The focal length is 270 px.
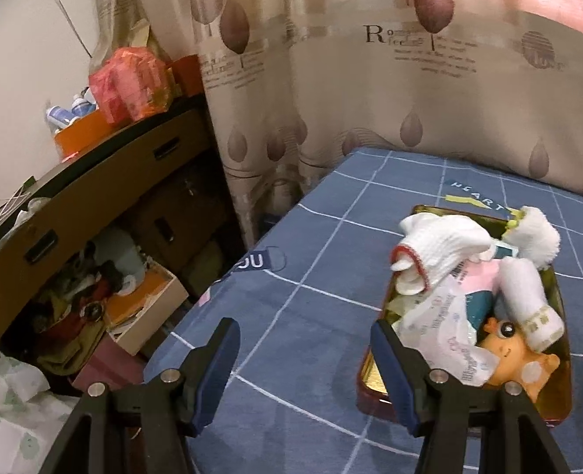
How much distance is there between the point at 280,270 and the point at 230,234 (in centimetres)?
69.2

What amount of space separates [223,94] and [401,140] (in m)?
0.395

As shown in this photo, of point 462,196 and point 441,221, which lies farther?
point 462,196

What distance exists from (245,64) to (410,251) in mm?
547

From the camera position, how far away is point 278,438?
164 mm

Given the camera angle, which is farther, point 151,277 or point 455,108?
point 151,277

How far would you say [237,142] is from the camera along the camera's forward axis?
59.0 cm

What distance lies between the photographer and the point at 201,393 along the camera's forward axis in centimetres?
6.7

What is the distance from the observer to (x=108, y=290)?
712 millimetres

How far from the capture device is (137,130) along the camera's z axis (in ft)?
1.837

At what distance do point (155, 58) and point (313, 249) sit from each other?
0.668 m

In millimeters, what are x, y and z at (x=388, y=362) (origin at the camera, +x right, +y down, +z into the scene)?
(36, 47, 88)

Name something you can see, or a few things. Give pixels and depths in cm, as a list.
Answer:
- rolled white towel (528, 298): 13.8 cm
- white fluffy sock (532, 237): 18.8 cm
- open box (143, 311): 66.9 cm
- wooden cabinet (90, 193): 47.8 cm
- white glove (440, 241): 18.9 cm
- blue checked bedspread (309, 281): 29.7 cm

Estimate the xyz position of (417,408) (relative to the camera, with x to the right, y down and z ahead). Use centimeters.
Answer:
(3.6, 4.9, 5.9)

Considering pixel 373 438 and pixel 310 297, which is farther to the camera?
pixel 310 297

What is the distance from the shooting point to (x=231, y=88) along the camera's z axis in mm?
512

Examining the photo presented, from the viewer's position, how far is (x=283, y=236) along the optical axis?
0.357 meters

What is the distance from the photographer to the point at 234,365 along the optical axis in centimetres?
22.6
